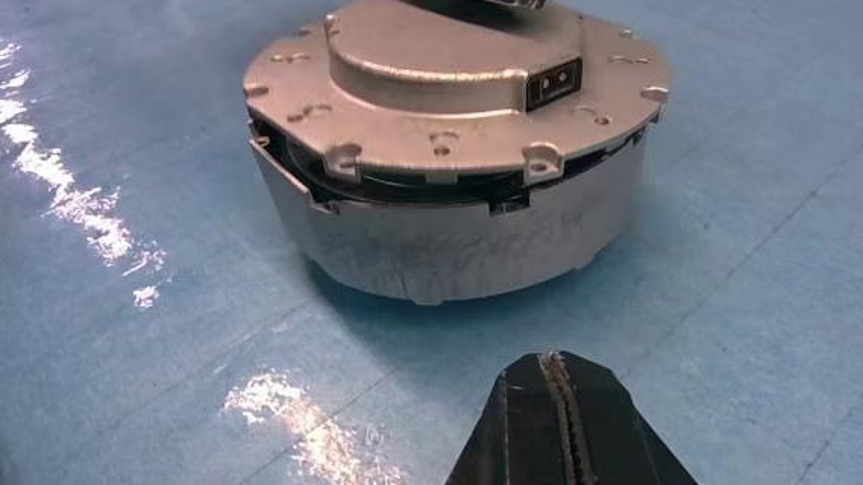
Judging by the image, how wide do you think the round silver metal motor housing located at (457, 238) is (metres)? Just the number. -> 0.092
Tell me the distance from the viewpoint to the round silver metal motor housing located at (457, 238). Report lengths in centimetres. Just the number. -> 12.3
